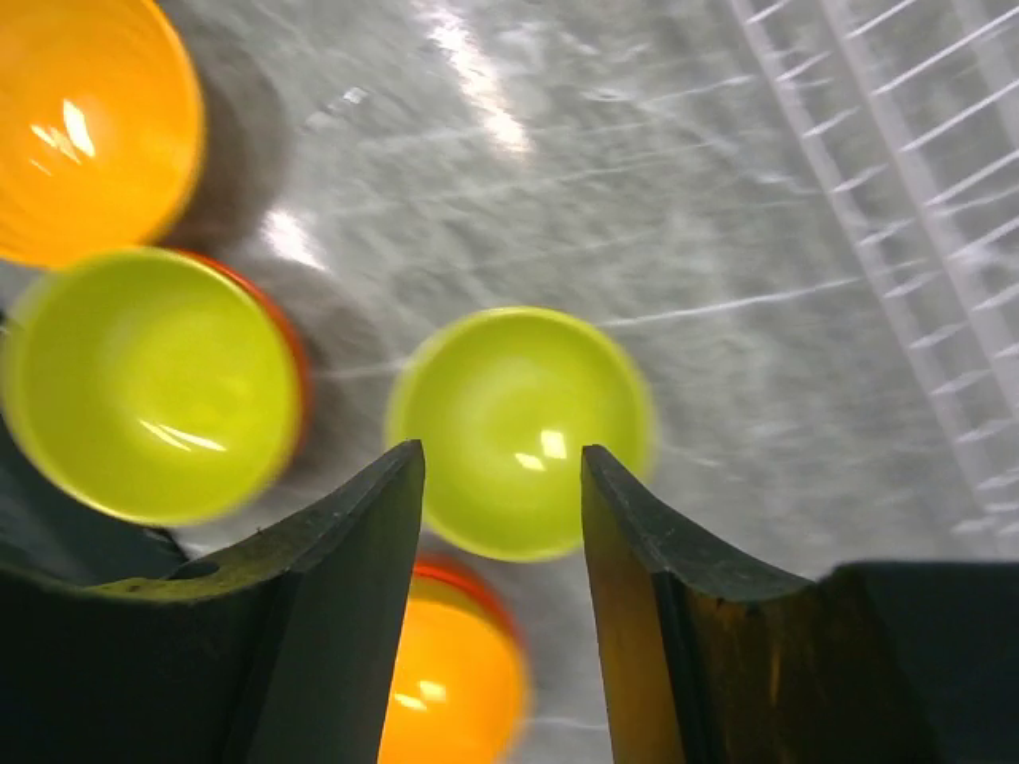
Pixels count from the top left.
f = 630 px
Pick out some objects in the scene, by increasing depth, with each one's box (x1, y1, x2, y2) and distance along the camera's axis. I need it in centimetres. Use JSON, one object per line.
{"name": "orange bowl", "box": [175, 250, 314, 449], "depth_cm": 27.3}
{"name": "orange bowl", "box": [0, 0, 205, 267], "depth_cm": 28.0}
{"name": "orange bowl", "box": [377, 559, 530, 764], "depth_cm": 28.8}
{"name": "green bowl", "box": [0, 248, 303, 527], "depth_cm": 29.5}
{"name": "white wire rack", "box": [724, 0, 1019, 538], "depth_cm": 30.4}
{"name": "green bowl", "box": [387, 307, 653, 562], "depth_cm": 30.6}

